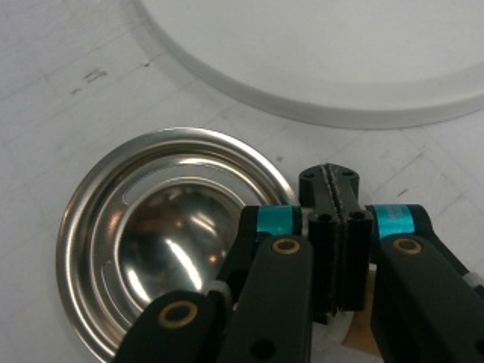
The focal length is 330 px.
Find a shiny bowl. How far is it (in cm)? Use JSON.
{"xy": [159, 200], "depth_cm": 11.1}
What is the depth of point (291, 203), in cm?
9.6
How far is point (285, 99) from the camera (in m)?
0.12
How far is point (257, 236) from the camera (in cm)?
8.0
